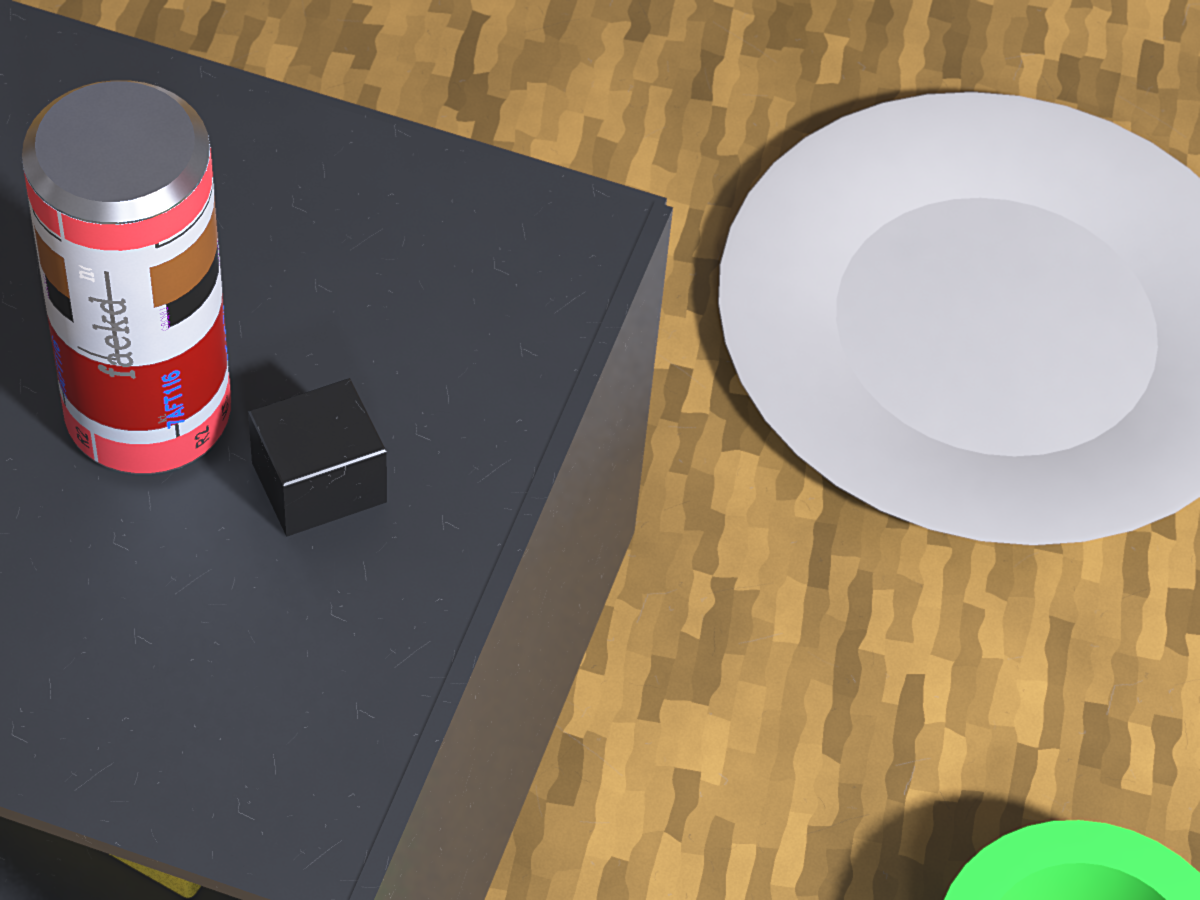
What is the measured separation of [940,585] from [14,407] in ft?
1.31

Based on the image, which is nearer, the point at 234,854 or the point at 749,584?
the point at 234,854

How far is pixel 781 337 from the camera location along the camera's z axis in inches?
47.95

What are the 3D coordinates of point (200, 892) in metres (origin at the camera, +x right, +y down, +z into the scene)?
(-0.145, 0.160, 1.066)

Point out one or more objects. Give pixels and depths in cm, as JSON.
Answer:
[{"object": "block", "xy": [318, 456], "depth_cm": 90.4}]

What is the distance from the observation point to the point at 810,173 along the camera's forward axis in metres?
1.27

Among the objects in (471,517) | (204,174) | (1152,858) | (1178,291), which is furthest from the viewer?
(1178,291)

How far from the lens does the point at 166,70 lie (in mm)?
1029

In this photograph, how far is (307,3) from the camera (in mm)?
1325

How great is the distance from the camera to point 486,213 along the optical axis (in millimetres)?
1000

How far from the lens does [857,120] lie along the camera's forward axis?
1.28 metres

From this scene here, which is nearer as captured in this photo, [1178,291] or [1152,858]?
[1152,858]

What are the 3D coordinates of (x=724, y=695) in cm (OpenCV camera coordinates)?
(4.8, 9.5, 113.3)

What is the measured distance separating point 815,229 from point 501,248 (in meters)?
0.29

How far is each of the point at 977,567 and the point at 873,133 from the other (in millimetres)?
217

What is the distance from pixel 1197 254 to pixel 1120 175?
51 millimetres

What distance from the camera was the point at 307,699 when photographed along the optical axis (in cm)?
88.9

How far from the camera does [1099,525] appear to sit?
1.17 m
